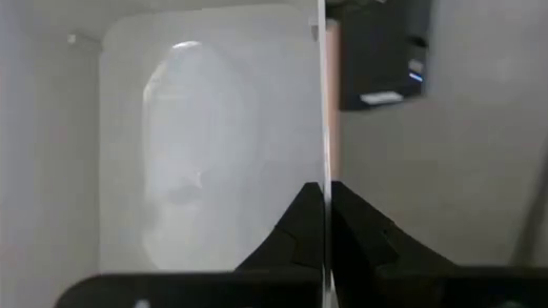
The z-distance from the camera to point (122,172) is 8.3 inches.
In camera coordinates, point (397,124) has a depth of 39.9 inches.
Going straight from point (122,172) to point (397,124) covers 36.7 inches.
Between point (451,161) and point (159,233), the one more in the foreground is point (159,233).
The segment joining point (414,170) and point (89,55) has a length of 40.6 inches.
Relative to the camera, point (477,72) sits at a depth of 38.0 inches.
The distance separating point (451,161) and point (477,72) is roughly 11.1 inches.
